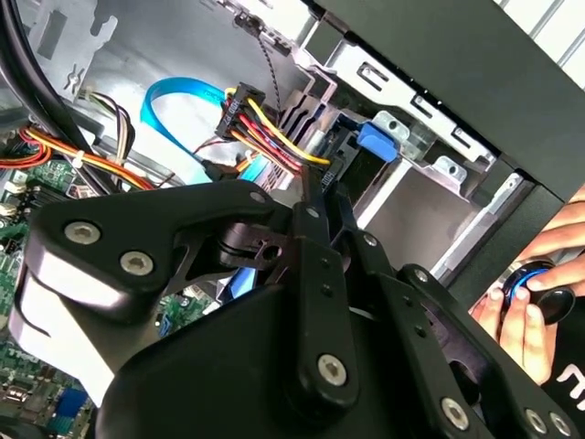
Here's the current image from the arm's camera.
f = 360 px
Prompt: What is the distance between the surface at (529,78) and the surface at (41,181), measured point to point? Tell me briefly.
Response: The distance is about 12.4 inches.

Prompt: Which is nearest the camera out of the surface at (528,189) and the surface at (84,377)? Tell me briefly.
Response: The surface at (84,377) sits closer.

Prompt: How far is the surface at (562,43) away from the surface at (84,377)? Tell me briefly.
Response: approx 15.6 inches

